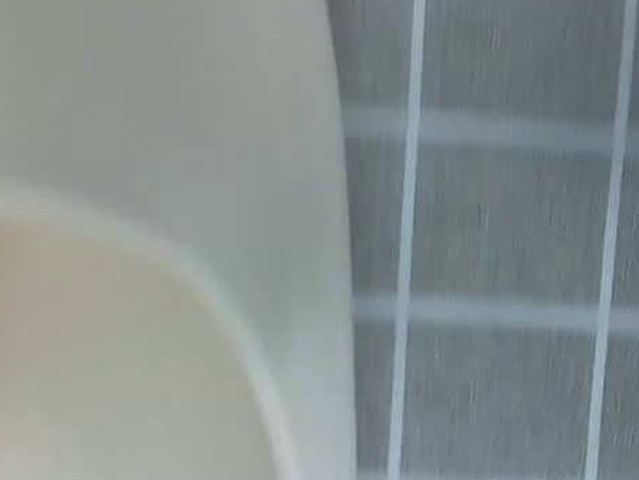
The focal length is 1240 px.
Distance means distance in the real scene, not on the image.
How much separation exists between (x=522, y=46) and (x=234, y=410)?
105 mm

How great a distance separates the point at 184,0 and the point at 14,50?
3.6 cm

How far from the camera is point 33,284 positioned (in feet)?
0.881

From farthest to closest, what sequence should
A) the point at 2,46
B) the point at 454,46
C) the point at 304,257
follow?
the point at 454,46
the point at 304,257
the point at 2,46

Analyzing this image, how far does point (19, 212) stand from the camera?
0.200 meters

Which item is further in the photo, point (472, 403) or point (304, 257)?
point (472, 403)

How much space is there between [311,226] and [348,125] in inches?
1.63

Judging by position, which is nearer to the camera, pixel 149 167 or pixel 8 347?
pixel 149 167

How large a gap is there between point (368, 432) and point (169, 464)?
4.7cm

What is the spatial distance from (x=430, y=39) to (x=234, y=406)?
94mm

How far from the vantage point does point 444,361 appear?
0.287 metres

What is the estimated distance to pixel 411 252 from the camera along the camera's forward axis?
0.937 ft

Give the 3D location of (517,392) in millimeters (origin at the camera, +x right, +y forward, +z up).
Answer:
(46, 287, -36)

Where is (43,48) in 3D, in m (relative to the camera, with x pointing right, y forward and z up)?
(-0.044, 0.209, 0.031)

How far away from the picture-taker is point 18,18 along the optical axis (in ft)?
0.688

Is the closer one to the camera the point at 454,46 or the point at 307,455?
the point at 307,455

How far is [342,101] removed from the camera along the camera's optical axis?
0.930ft

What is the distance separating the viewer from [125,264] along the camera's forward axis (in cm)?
26.9

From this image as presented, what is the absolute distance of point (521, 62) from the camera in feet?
0.930

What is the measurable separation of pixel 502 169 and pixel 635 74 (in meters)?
0.038

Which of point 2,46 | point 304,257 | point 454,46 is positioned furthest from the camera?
point 454,46

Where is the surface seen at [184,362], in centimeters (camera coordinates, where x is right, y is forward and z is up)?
(-2.9, 26.8, -2.6)

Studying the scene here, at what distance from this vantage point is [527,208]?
0.285 meters
